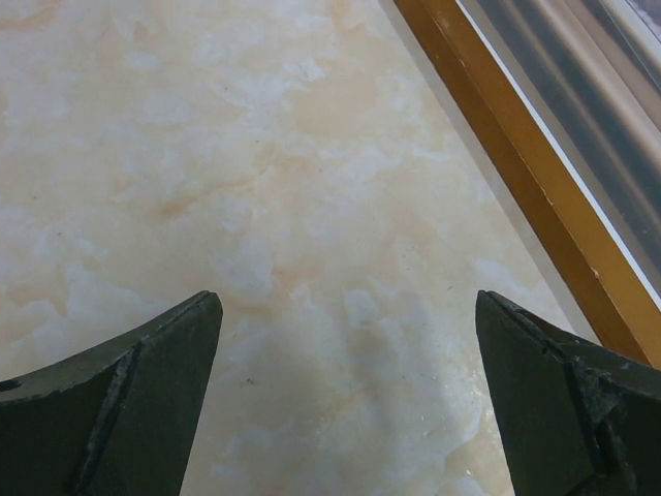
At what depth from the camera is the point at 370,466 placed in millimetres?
167

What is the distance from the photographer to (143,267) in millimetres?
187

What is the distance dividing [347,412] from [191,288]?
0.080m

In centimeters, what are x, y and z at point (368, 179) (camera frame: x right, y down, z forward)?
(1.8, -3.3, 21.6)

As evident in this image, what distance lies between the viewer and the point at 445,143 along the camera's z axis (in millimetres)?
230

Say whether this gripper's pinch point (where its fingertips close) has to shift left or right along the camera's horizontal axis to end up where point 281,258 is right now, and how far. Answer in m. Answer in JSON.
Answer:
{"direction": "left", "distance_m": 0.027}

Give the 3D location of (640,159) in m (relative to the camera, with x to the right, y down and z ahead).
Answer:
(0.165, -0.047, 0.229)

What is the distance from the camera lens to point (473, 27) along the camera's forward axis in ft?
0.820

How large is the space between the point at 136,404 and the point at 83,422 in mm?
19

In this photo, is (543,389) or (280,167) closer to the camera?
(543,389)

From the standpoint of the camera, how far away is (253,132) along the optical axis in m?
0.218

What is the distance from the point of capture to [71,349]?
0.171 meters

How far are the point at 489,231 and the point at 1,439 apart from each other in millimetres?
197

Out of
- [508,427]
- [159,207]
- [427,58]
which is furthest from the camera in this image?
[427,58]

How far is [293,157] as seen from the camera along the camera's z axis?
0.215 meters

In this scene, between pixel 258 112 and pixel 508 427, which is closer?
pixel 508 427

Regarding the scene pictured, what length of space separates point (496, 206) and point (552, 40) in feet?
0.386

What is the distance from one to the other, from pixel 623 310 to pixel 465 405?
0.080 metres

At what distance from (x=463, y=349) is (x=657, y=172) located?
148 millimetres

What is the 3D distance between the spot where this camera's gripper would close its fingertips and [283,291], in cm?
4.8

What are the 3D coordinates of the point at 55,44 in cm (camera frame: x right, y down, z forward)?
(-13.6, -10.1, 22.4)

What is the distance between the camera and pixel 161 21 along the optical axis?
238mm

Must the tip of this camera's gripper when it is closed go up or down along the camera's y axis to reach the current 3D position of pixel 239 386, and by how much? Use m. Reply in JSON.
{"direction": "down", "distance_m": 0.034}

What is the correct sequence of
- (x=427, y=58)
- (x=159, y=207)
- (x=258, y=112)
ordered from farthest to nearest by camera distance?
(x=427, y=58)
(x=258, y=112)
(x=159, y=207)

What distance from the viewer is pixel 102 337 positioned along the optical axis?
17.4cm

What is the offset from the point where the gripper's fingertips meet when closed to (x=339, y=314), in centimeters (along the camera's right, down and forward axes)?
(-0.2, 0.9, 3.9)
